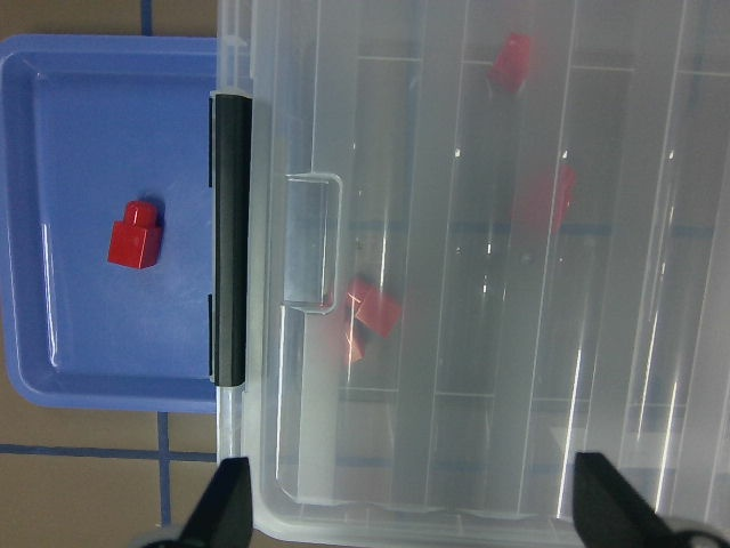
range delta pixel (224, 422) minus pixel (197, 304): -0.17m
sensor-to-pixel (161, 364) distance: 0.51m
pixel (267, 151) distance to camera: 0.31m
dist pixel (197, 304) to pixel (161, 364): 0.07m
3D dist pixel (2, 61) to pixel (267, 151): 0.30m
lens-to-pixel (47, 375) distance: 0.50m
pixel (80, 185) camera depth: 0.48m
